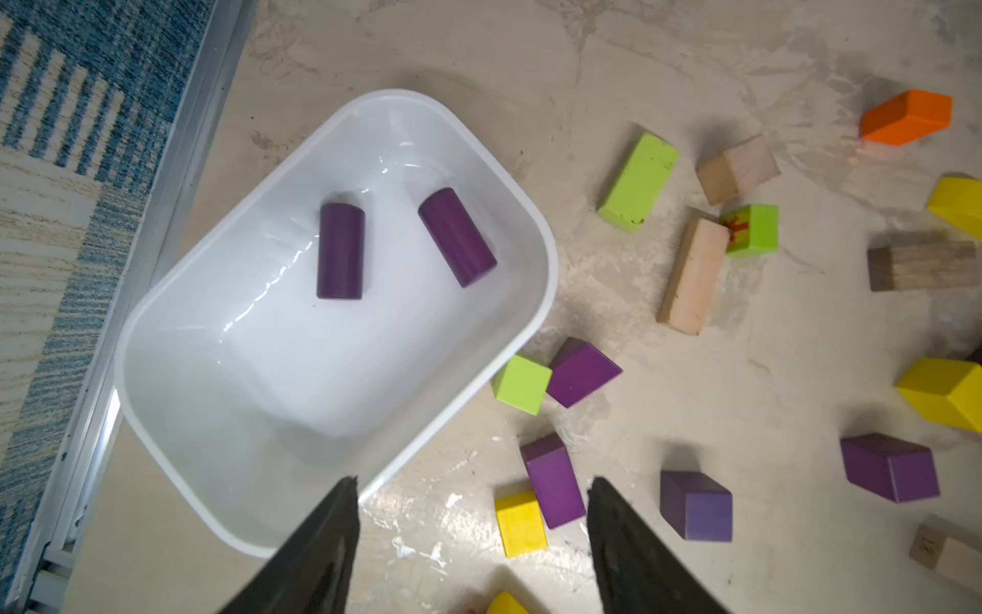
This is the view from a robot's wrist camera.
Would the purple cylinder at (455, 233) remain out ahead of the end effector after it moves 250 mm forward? nope
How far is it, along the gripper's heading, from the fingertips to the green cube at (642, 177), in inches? 7.5 in
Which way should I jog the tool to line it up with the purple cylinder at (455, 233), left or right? left
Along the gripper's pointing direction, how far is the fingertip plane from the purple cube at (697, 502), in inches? 3.1 in
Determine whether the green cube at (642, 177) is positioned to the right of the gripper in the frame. yep
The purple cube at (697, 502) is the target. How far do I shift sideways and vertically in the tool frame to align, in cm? right 14.2 cm, down 12.0 cm
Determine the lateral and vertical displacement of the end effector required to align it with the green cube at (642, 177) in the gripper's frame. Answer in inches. right 4.7 in, up 1.9 in
